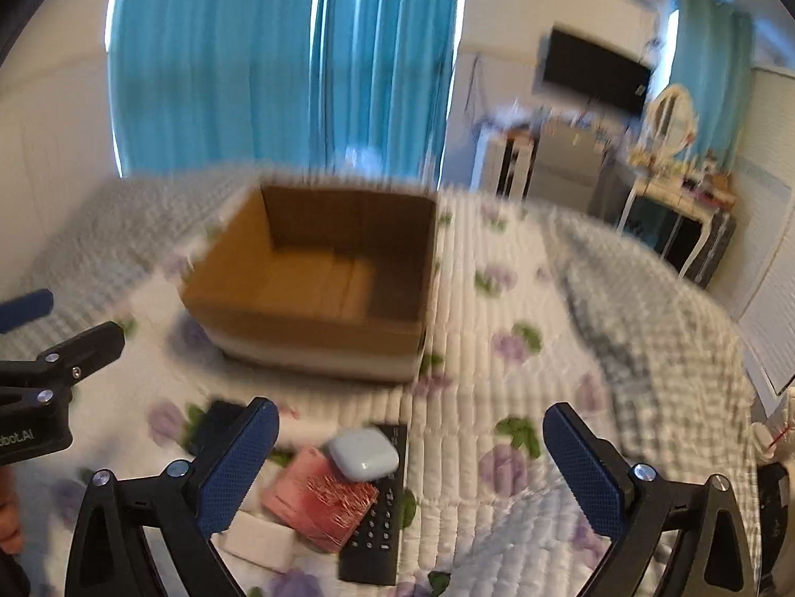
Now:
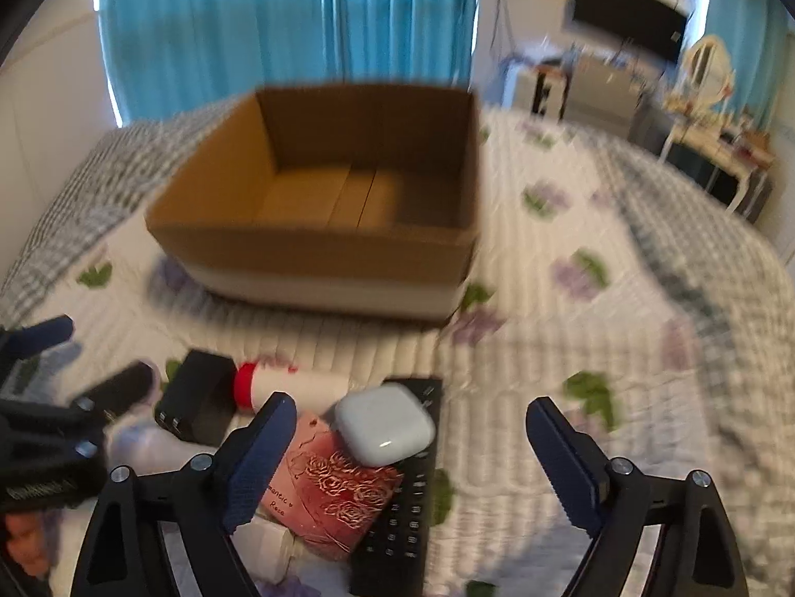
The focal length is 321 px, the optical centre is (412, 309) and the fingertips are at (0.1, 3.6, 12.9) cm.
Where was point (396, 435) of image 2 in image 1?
[373, 461]
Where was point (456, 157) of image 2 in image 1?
[419, 251]
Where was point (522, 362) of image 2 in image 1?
[465, 411]
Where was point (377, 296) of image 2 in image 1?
[358, 364]
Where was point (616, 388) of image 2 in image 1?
[538, 428]
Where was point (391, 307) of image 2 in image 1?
[366, 371]
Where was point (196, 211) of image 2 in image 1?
[215, 288]
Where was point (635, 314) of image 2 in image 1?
[559, 370]
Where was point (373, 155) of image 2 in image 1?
[353, 243]
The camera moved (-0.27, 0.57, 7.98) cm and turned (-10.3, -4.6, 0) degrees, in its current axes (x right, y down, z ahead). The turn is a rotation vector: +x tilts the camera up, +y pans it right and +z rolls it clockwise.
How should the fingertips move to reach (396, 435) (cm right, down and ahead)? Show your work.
Match in image 1: (373, 461)
Lens distortion: too large to triangulate
Depth ≈ 15.9 cm
Right of the camera ≈ -0.8 cm
Down from the camera ≈ 6.6 cm
From the fingertips = (right, down, depth) - fingertips = (-0.8, 6.6, 15.9) - (0.1, 3.6, 12.9) = (-0.9, 3.0, 3.0) cm
Between the fingers? no
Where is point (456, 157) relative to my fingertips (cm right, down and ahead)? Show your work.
Match in image 1: (419, 251)
Lens distortion: too large to triangulate
Depth ≈ 29.1 cm
Right of the camera ≈ 4.4 cm
Down from the camera ≈ -15.0 cm
From the fingertips = (right, down, depth) - fingertips = (4.4, -15.0, 29.1) - (0.1, 3.6, 12.9) = (4.3, -18.6, 16.2) cm
Between the fingers? no
